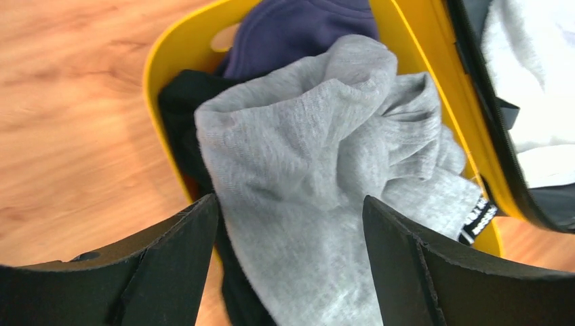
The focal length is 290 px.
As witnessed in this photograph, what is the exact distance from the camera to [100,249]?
3.14 inches

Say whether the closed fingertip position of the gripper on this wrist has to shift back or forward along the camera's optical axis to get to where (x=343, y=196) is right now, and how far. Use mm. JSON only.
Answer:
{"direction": "forward", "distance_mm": 45}

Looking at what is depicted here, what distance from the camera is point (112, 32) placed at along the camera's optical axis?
28.8cm

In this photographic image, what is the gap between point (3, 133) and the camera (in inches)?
10.35

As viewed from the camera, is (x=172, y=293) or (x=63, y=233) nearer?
(x=172, y=293)

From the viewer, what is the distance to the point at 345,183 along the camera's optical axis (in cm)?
19.1

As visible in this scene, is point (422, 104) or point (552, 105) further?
point (552, 105)

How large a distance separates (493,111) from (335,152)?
175 mm

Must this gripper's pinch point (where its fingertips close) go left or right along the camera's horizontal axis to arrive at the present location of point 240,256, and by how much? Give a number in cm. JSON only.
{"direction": "left", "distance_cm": 2.7}

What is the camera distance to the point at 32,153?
26.8 cm

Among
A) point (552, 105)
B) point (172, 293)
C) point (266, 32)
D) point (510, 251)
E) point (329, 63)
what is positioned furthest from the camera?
point (510, 251)

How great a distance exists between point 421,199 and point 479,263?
0.154 metres

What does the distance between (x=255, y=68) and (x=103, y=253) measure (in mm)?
174

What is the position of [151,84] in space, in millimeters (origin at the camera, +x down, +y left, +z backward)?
(-54, 94, -194)

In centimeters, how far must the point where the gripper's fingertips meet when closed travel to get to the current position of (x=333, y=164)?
4.6

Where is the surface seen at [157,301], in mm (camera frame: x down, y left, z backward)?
(37, 37, -80)

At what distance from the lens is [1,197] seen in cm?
26.1

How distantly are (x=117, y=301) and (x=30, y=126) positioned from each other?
0.979 ft

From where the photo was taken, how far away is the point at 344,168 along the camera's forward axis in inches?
7.42

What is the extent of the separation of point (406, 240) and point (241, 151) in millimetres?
86

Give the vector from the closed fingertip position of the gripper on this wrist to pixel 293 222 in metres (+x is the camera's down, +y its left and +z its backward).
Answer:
(0.014, -0.002, -0.016)

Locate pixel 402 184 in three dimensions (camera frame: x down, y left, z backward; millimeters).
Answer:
(14, -81, -215)

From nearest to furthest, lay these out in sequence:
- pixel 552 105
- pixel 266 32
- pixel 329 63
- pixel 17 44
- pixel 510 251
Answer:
1. pixel 329 63
2. pixel 266 32
3. pixel 17 44
4. pixel 552 105
5. pixel 510 251

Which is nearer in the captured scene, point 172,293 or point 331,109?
point 172,293

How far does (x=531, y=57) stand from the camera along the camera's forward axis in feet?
1.135

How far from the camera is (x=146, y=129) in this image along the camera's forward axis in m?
0.293

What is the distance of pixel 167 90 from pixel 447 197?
21.4 cm
